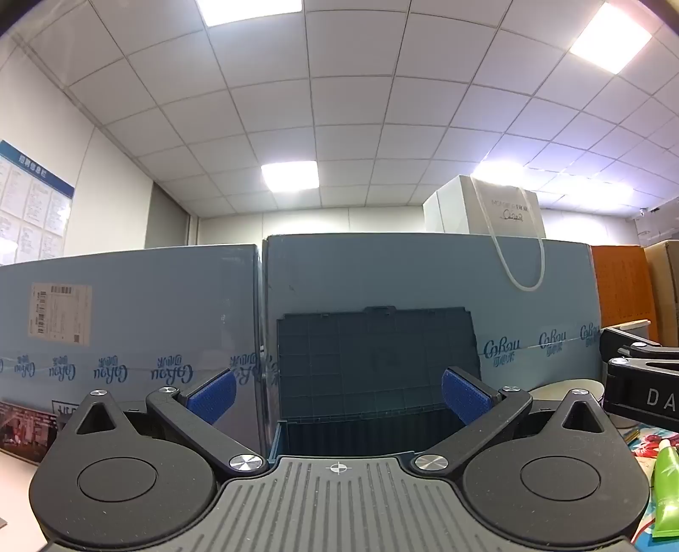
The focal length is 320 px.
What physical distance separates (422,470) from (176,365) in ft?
1.05

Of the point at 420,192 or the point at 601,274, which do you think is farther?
the point at 420,192

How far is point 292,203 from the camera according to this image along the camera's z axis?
3.96 m

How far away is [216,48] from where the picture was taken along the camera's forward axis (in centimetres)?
141.5

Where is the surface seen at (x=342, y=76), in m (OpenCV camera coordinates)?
(0.010, -1.511, 1.834)

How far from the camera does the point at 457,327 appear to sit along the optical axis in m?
0.32

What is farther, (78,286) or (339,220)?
(339,220)

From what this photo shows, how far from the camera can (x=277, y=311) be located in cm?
30.7

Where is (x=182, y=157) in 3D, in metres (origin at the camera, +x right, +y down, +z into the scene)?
(-1.536, -1.320, 2.608)

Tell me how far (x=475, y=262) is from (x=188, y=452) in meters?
0.34

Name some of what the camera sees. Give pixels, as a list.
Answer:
- green tube [666, 493]

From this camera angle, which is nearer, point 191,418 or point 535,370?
point 191,418

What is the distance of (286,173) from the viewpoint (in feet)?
10.42

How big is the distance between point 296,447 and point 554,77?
2.76 metres

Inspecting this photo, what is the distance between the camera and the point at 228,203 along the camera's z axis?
12.355ft

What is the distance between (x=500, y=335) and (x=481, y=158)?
3.27 meters

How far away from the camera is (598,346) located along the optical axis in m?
0.35

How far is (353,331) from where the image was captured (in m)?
0.30
